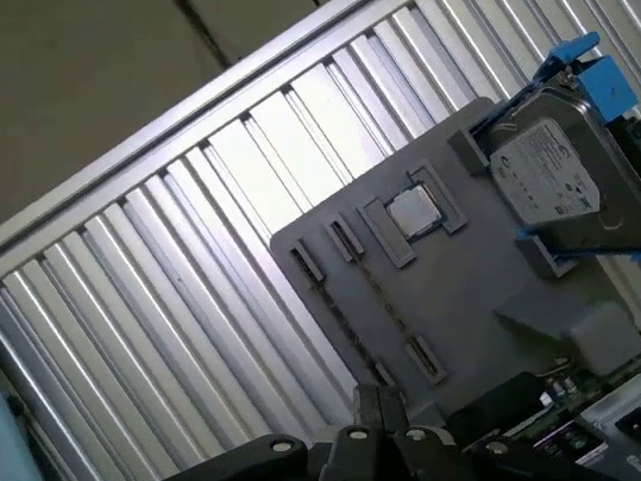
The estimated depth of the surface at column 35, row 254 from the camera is 38.6 cm.
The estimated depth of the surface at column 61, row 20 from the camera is 112.6 cm.
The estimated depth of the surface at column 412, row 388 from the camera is 35.8 cm.
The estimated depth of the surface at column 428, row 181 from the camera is 35.2 cm.
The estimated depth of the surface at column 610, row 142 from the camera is 21.2 cm.
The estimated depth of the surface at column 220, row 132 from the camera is 37.8 cm.
